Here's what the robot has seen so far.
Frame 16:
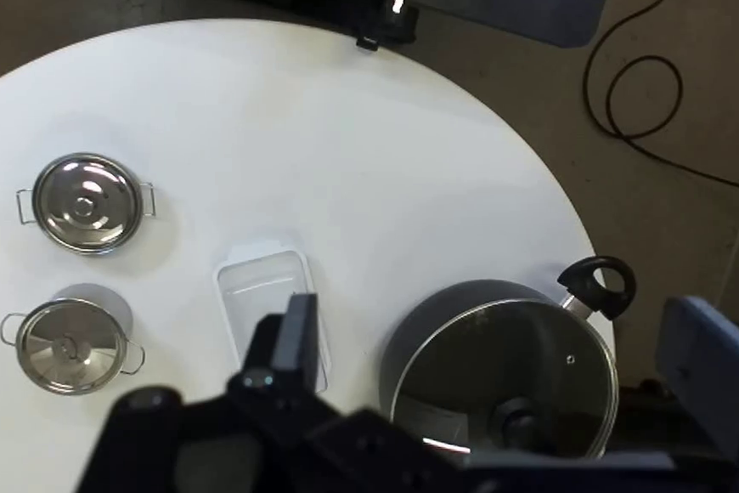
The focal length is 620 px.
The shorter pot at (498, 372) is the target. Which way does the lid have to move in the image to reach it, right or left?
Right.

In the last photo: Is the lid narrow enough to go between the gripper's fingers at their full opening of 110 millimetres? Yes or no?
Yes.

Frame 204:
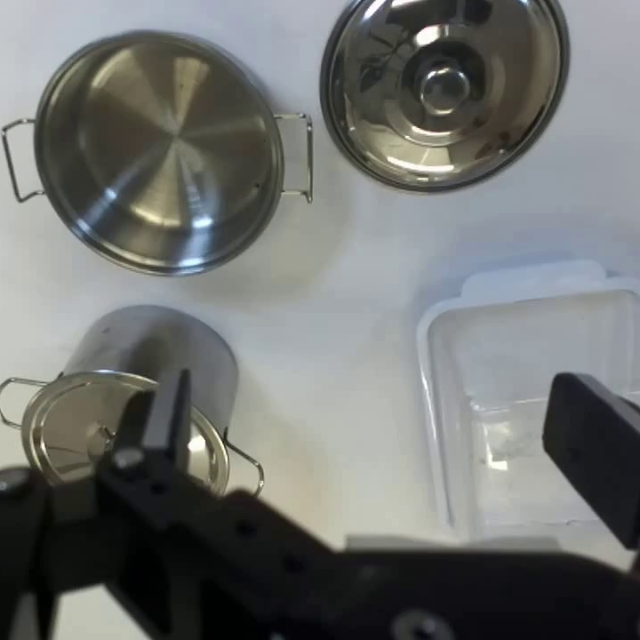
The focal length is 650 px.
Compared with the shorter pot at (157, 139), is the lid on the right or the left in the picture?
Right.

